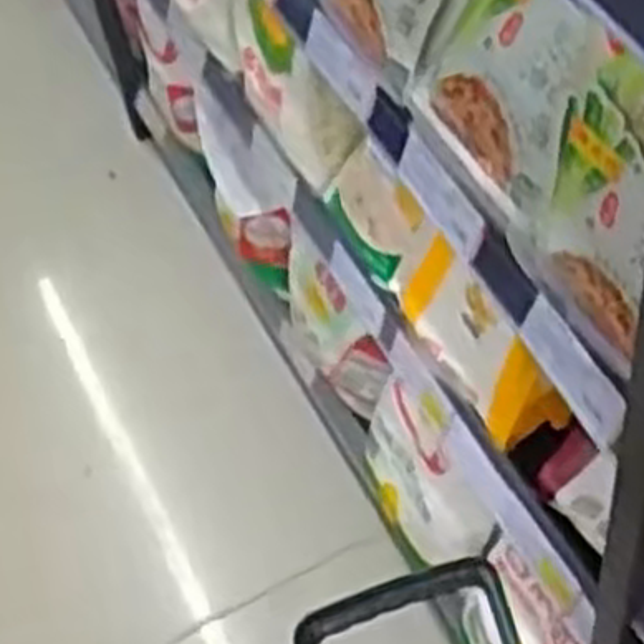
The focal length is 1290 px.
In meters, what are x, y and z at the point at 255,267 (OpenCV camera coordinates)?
(-0.080, -0.068, 1.586)

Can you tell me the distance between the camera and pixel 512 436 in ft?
3.263

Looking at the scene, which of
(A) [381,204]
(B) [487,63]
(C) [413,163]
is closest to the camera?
(B) [487,63]

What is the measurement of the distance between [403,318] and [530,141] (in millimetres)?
368

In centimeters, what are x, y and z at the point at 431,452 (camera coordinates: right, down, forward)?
(10.8, 12.9, 127.8)

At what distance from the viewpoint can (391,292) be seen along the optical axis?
107.6 cm

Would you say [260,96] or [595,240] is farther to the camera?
[260,96]

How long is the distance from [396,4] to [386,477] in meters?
0.659

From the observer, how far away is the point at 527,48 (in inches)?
28.20

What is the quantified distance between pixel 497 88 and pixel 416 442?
0.618m

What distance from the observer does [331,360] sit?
4.672ft

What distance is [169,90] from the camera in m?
1.567

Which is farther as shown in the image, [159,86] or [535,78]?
[159,86]

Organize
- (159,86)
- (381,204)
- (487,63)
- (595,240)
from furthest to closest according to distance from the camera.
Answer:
(159,86) > (381,204) > (487,63) > (595,240)

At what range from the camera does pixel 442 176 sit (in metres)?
0.792

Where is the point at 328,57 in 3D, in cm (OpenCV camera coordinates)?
(0.4, -18.4, 88.6)

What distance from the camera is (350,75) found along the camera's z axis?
2.852 feet

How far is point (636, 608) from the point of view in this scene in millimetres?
810

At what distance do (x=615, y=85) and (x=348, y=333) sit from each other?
771mm

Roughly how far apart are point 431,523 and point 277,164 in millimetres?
380

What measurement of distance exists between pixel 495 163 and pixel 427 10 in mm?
110

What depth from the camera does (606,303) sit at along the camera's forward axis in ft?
2.239
